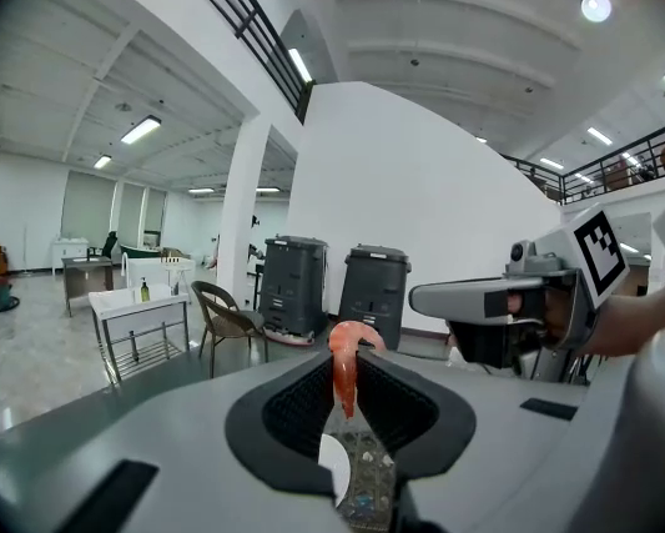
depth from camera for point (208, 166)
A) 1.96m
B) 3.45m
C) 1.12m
B)
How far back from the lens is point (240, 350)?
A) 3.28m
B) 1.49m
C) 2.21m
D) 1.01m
B)
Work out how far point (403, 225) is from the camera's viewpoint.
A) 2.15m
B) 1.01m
A)
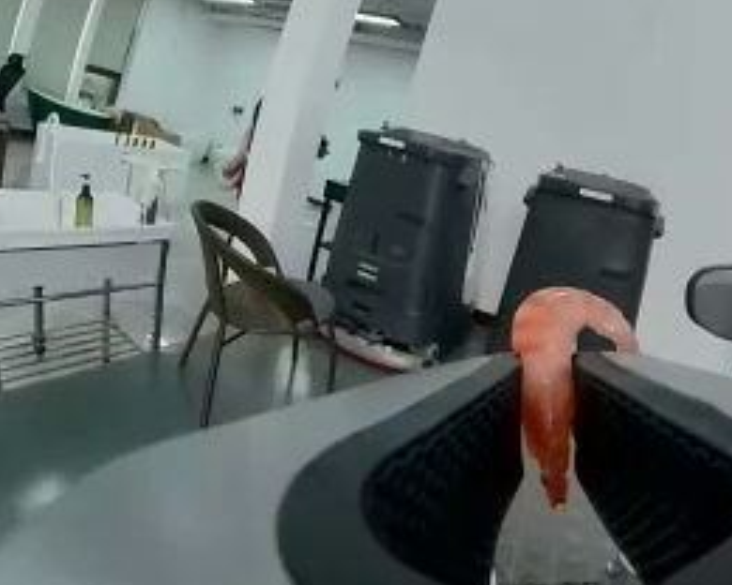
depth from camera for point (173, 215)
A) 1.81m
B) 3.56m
B)
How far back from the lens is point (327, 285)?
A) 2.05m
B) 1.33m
A)
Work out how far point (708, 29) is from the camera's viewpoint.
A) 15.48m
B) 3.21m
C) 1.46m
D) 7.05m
C)
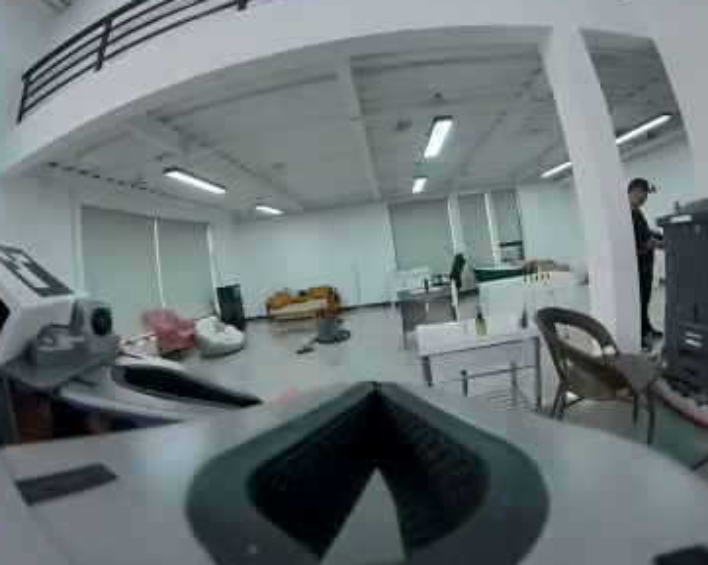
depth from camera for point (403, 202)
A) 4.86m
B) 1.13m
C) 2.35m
A)
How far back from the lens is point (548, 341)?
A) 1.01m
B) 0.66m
A)
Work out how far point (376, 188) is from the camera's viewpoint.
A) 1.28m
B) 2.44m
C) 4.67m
C)
